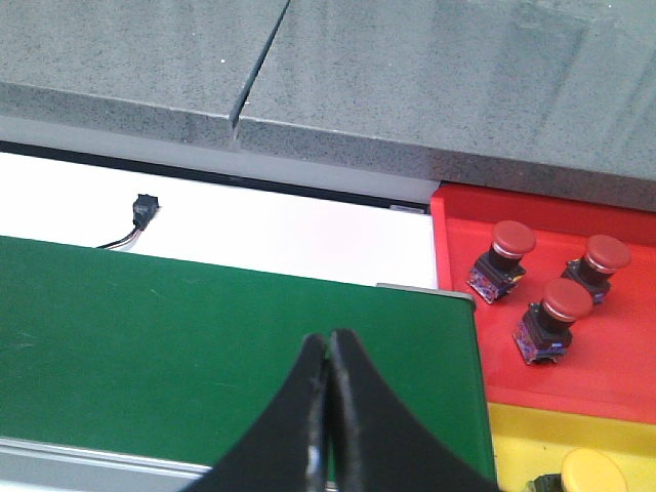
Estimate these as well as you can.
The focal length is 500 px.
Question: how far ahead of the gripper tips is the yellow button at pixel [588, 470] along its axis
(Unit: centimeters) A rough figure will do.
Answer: Around 13 centimeters forward.

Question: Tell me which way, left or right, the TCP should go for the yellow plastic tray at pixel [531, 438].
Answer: Right!

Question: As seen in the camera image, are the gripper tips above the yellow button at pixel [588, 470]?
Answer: Yep.

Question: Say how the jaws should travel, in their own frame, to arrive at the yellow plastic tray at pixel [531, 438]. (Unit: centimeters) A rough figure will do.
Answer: In the gripper frame, the offset from the fingertips to the yellow plastic tray at pixel [531, 438] is 15 centimeters to the right, 21 centimeters down and 21 centimeters forward.

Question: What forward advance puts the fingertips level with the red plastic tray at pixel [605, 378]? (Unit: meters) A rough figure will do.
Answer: The red plastic tray at pixel [605, 378] is 0.26 meters ahead.

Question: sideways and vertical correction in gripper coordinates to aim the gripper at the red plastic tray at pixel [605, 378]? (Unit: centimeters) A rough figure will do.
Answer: To center the red plastic tray at pixel [605, 378] on the tool axis, the gripper moves 23 centimeters to the right and 19 centimeters down.

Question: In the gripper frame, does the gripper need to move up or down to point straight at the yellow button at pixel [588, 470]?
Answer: To aim directly at the yellow button at pixel [588, 470], the end effector must shift, in its own frame, down.

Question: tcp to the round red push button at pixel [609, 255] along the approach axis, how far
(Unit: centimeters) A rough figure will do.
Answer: Approx. 30 centimeters.

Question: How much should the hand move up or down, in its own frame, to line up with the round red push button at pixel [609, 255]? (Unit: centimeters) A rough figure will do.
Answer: In gripper coordinates, the vertical correction needed to align with the round red push button at pixel [609, 255] is 10 centimeters down.

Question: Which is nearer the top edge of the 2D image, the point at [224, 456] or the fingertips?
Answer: The fingertips are closer to the top edge than the point at [224, 456].

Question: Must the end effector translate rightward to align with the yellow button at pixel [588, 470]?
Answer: yep

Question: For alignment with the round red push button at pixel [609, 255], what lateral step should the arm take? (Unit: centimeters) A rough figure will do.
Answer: For the round red push button at pixel [609, 255]: 24 centimeters to the right.

